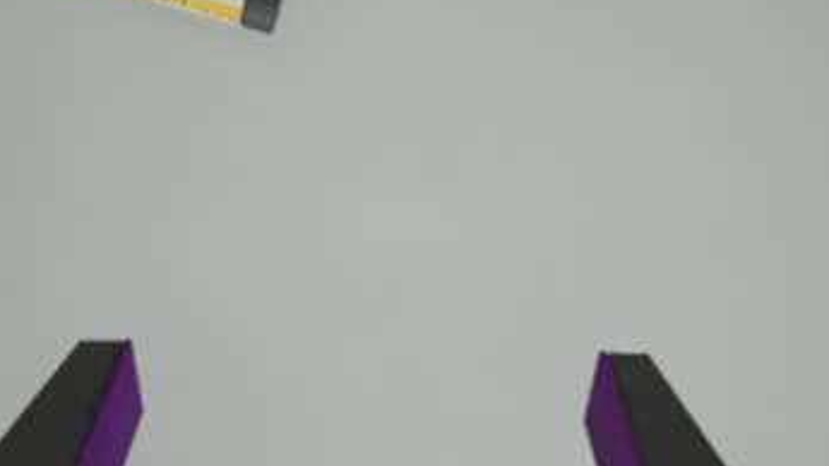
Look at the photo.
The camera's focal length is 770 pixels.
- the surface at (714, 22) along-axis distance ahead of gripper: 4.7 inches
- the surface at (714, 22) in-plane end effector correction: 3.8 inches to the right and 0.7 inches up
